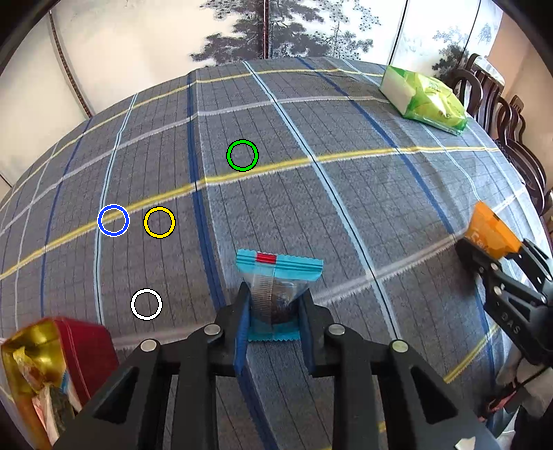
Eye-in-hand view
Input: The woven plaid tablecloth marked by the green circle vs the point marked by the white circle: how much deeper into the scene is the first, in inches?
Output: 2.2 in
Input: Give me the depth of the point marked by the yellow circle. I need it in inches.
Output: 5.9 in
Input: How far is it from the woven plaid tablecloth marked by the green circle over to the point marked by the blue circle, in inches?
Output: 5.2 in
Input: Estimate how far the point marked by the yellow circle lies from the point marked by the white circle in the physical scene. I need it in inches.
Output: 2.5 in
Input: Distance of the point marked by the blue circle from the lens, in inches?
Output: 5.9 in
